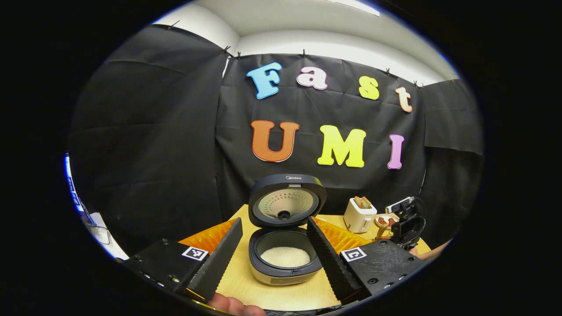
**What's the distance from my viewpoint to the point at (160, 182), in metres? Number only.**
0.543

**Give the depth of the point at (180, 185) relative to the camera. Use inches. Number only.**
26.0

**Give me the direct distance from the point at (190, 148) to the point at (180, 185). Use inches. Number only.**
10.2

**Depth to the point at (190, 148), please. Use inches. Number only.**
27.7

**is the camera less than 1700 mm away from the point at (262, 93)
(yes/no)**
yes

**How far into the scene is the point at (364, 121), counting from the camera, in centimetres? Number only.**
82.2

